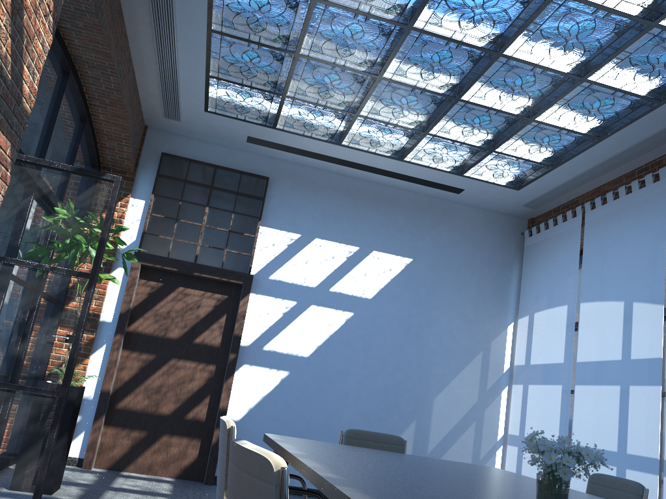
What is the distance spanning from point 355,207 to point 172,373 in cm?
306

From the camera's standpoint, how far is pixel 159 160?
23.1ft

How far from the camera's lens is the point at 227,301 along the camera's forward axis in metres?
6.96

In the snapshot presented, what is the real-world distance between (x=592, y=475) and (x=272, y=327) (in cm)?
408

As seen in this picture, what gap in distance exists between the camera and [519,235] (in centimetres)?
798

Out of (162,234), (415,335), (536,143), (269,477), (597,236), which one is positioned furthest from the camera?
(415,335)

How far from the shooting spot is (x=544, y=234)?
24.4 feet

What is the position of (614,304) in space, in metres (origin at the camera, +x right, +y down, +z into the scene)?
(2.86, 0.33, 5.87)

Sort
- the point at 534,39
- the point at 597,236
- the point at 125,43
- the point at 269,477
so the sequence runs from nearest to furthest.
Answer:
the point at 269,477 → the point at 534,39 → the point at 125,43 → the point at 597,236

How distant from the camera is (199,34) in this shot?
5018 mm

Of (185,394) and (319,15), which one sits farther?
(185,394)

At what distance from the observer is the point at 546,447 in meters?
2.13

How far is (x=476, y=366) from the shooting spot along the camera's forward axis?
24.5 ft

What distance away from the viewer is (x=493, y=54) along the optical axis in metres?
4.65

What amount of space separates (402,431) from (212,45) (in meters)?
4.84

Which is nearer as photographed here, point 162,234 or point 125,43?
point 125,43

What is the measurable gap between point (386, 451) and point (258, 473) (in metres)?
2.71

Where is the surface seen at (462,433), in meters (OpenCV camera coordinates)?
(1.63, 2.03, 7.27)

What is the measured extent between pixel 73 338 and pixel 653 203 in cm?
530

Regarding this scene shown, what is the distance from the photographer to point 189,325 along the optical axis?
268 inches

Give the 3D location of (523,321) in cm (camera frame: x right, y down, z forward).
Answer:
(248, 63, 748)

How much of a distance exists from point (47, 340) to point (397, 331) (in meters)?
4.36
